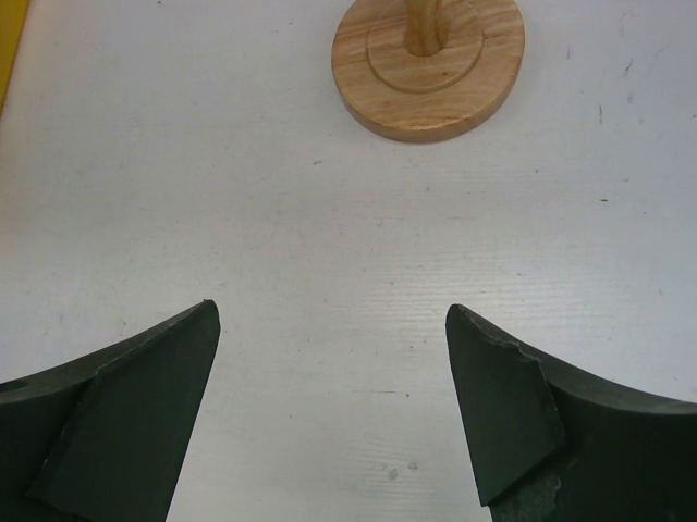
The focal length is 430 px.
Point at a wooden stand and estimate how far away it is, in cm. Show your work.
Position in the image: (425, 67)
Endpoints: (333, 71), (517, 71)
Size in the image = 517 − 333 = 184 px
Real size ≈ 14.6 cm
Distance from the camera = focal length × real size / size in the image = 430 × 14.6 / 184 = 34.1 cm
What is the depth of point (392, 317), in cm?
32.5
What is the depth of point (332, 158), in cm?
36.1
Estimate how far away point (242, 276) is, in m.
0.36
